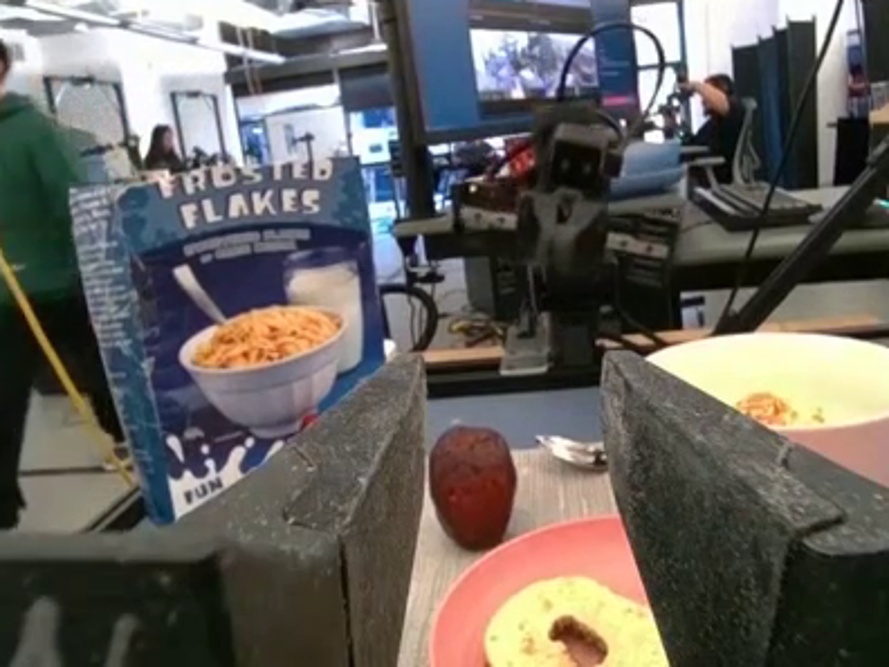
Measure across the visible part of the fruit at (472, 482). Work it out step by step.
Real size ≈ 7.6 cm
Edge pixels: (472, 427), (472, 549)
Apparent size = 549 - 427 = 122 px
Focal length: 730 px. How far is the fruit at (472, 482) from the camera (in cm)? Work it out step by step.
Distance = focal length * real size / apparent size = 730 * 7.6 / 122 = 45.5 cm
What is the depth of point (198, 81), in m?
5.041
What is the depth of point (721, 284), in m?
1.052
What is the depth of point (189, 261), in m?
0.518
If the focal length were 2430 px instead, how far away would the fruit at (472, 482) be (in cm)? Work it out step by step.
Distance = focal length * real size / apparent size = 2430 * 7.6 / 122 = 151.4 cm
